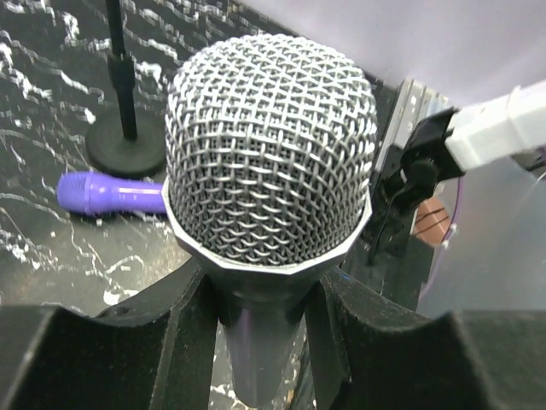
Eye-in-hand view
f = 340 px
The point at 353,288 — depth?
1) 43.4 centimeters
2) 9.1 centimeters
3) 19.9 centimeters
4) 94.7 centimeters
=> 2
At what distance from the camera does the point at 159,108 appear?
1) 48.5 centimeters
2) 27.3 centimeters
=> 1
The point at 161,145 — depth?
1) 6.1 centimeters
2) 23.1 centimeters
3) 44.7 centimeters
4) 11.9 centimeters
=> 3
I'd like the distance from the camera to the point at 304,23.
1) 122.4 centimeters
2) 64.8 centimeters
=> 2
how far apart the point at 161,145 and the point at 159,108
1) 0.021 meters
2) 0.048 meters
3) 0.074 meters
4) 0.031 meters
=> 3
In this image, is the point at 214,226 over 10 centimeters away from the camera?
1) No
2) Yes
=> 1
